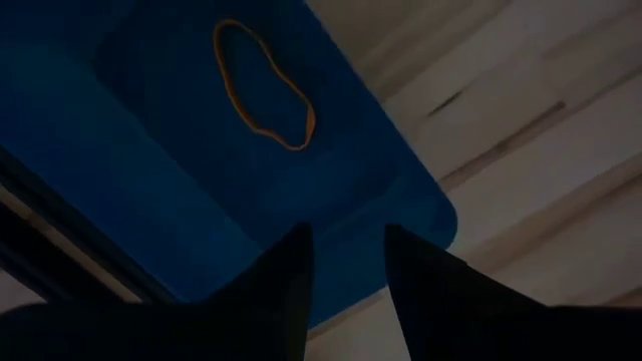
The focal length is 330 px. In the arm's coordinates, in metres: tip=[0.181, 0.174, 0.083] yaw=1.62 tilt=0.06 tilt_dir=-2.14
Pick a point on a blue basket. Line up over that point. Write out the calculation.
Blue basket: at (151, 151)
Going straight down, the gripper lands at: (348, 169)
Error right in the image ~ -0.117 m
Error up in the image ~ 0.012 m
Image right, in the arm's axes = (cos(yaw), sin(yaw)) = (cos(1.62), sin(1.62)) = (-0.049, 0.999)
Image up, in the arm's axes = (-sin(yaw), cos(yaw)) = (-0.999, -0.049)
Move = error right * image right + error up * image up = -0.117 * (-0.049, 0.999) + 0.012 * (-0.999, -0.049) = (-0.006, -0.117) m
Target = tip + move = (0.181, 0.174) + (-0.006, -0.117) = (0.175, 0.057) m
Length of the move = sqrt((-0.006)**2 + (-0.117)**2) = 0.117 m
Lined up already (within 0.02 m)? 0.117 >= 0.02, so no
